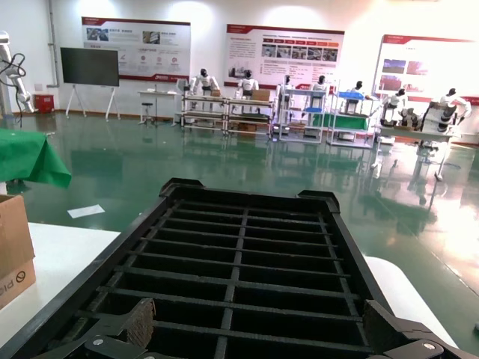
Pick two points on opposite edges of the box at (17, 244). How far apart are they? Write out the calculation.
True span ≈ 16.6 cm
Endpoints: (17, 196), (17, 295)
Apparent span = 295 - 196 = 99 px
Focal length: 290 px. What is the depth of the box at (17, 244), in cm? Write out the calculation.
Depth = focal length * true span / apparent span = 290 * 16.6 / 99 = 48.6 cm
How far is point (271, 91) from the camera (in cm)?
599.8
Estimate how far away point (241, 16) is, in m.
5.743
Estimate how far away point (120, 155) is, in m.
4.099
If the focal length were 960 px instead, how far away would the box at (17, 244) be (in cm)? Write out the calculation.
Depth = focal length * true span / apparent span = 960 * 16.6 / 99 = 161.0 cm
